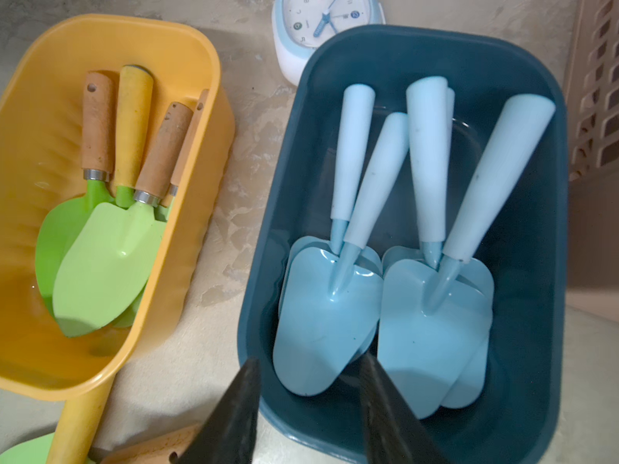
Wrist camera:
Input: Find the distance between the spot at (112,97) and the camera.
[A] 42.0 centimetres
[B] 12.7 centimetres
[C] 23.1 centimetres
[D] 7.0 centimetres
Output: C
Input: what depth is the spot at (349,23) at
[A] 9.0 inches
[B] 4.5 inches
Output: A
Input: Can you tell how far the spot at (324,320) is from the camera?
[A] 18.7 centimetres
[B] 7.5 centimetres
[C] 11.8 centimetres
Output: A
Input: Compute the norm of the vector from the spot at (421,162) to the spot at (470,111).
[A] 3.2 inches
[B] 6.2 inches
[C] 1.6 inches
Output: A
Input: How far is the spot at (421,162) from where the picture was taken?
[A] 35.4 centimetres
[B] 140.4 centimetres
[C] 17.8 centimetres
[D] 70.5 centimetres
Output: C
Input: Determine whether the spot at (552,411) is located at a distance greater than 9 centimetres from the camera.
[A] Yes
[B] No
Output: A
